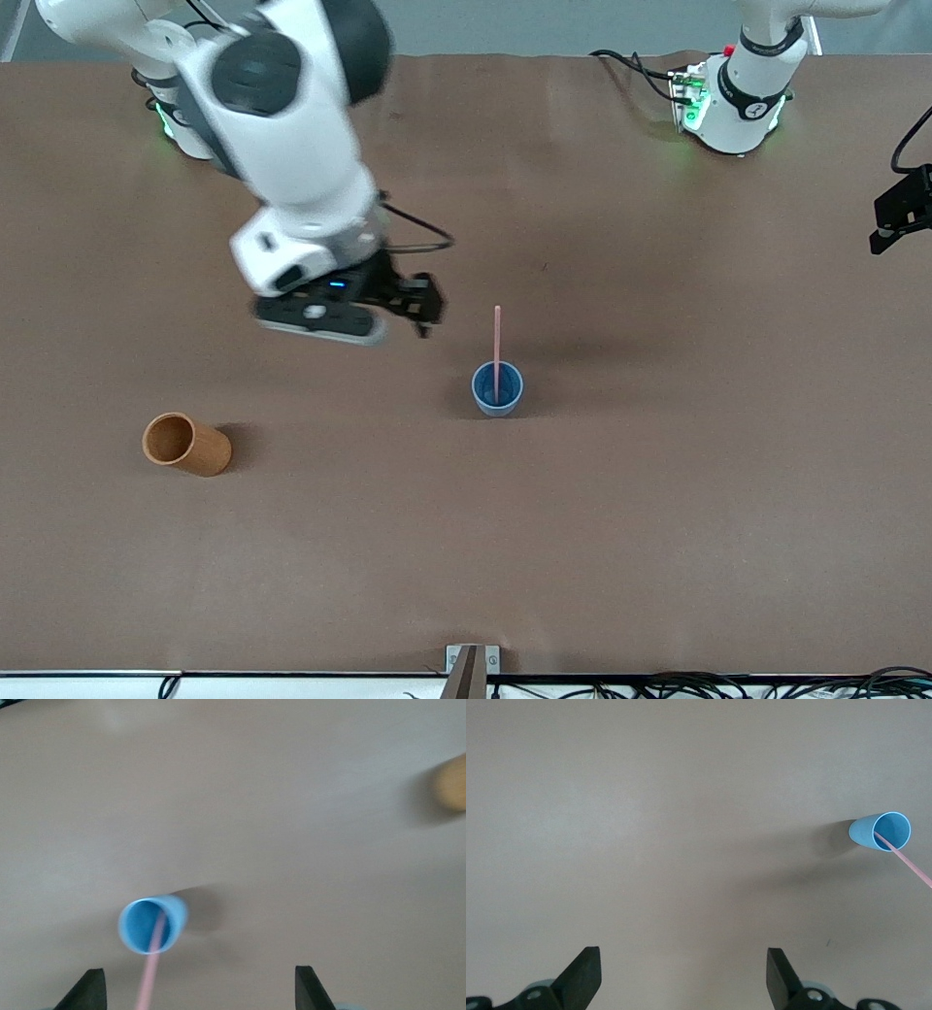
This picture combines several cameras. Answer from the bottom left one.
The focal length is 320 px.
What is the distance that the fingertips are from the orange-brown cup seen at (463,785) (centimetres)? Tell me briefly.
Around 44.6 cm, I'd say.

